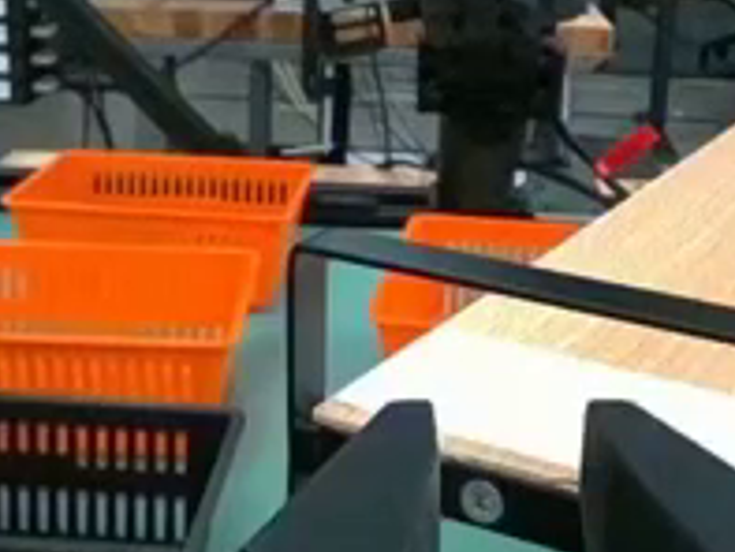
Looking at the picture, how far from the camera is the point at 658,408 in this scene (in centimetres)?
21.2

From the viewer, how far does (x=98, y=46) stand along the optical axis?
748mm

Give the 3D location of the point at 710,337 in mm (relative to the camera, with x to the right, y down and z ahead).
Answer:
(67, 12, 231)

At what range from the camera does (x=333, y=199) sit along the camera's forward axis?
786mm

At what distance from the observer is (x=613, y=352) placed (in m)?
0.235

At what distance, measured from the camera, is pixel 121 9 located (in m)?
1.844

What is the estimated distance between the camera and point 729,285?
0.922ft

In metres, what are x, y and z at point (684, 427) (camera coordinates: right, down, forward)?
(0.055, 0.026, 0.207)

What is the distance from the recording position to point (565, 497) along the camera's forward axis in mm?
194

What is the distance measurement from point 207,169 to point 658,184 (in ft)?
1.319

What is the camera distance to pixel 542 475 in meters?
0.195

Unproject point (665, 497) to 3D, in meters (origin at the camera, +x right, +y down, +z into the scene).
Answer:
(0.021, 0.015, 0.083)

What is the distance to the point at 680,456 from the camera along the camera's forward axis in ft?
0.296
